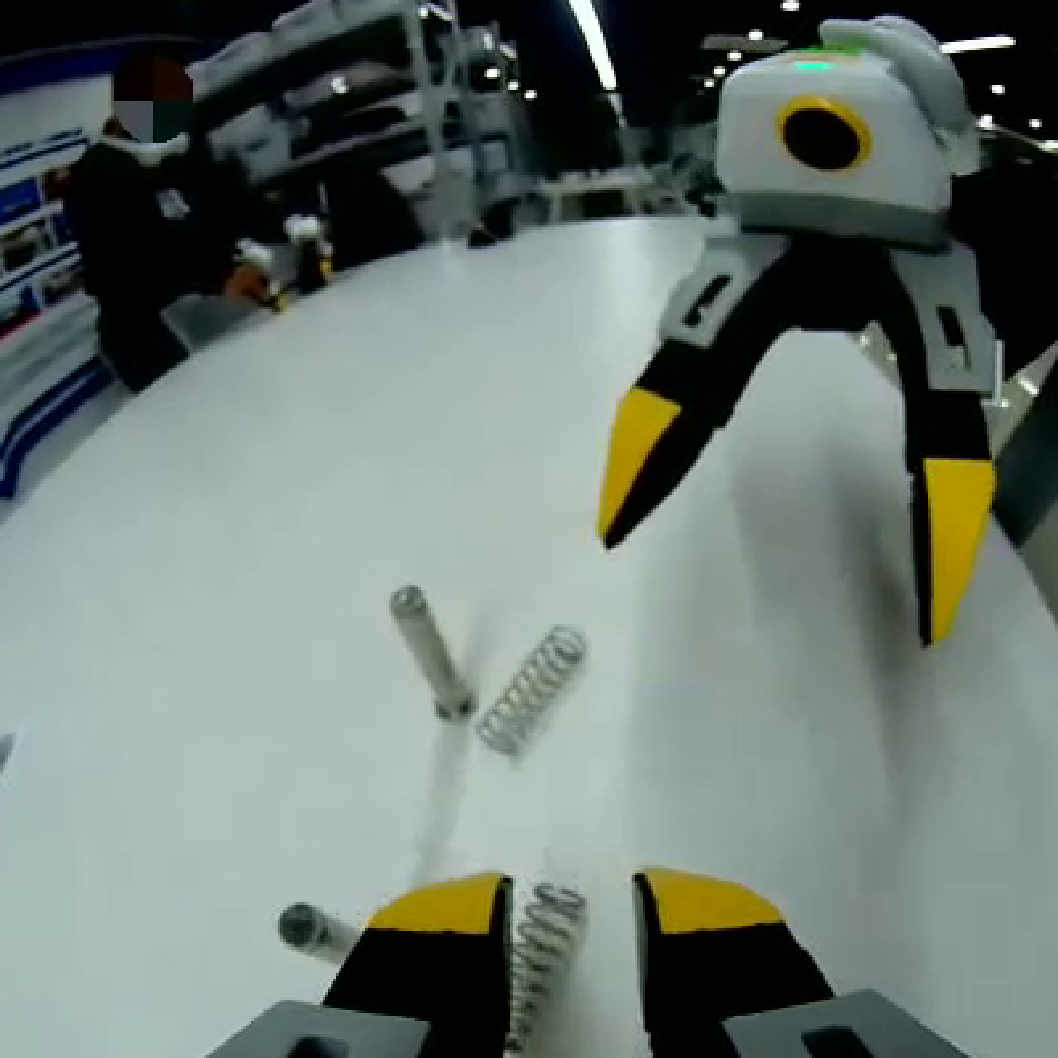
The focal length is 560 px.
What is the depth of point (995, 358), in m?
0.114
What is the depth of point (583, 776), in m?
0.182
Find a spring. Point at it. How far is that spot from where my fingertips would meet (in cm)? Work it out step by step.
Where the fingertips would meet: pixel (576, 874), depth ≈ 11.6 cm
Spring: pixel (509, 723), depth ≈ 19.5 cm
Ahead = object depth − fingertip depth = 19.5 − 11.6 = 7.9 cm
Right of the fingertips ≈ -2.2 cm
Down from the fingertips ≈ -1.9 cm
Distance = √(ahead² + right² + down²) = √(7.9² + (-2.2)² + (-1.9)²) = 8.4 cm
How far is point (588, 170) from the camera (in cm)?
409.8
